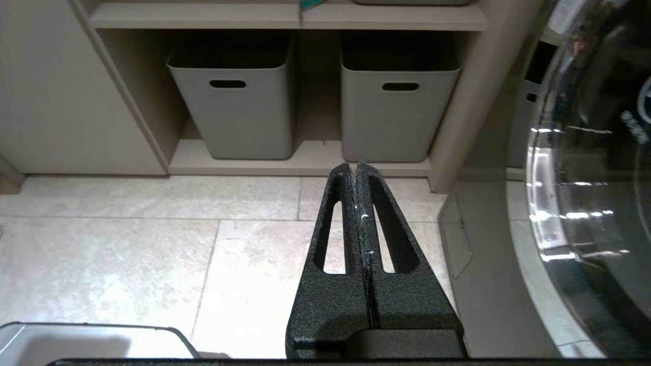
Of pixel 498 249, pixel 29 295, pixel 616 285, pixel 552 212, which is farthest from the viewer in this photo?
pixel 29 295

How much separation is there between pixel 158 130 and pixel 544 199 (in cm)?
85.2

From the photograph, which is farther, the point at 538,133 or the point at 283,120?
the point at 283,120

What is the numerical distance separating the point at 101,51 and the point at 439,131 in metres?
0.77

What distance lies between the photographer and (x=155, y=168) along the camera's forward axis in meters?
0.90

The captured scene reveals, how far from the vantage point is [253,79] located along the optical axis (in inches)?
27.80

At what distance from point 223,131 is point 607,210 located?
30.00 inches

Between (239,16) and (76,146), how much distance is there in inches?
22.36

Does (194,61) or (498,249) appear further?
(194,61)

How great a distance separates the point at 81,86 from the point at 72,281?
44.2 cm

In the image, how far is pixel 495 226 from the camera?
54.4cm

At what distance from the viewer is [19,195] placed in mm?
903

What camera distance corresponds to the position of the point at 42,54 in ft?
2.06

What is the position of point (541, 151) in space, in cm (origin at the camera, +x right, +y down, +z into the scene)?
(28.4, -4.3, 43.2)

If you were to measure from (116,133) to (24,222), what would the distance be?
35.8 centimetres

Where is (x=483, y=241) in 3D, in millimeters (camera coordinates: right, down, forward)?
(282, 103, 588)

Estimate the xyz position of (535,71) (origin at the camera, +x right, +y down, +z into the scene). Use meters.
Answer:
(0.277, -0.148, 0.431)

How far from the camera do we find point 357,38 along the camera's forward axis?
913 mm

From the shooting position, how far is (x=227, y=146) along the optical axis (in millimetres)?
886

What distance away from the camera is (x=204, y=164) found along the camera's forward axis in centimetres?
92.9

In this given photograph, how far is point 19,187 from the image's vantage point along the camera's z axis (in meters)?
0.91

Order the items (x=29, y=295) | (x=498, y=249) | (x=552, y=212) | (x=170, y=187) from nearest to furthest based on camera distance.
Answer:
(x=552, y=212), (x=498, y=249), (x=29, y=295), (x=170, y=187)
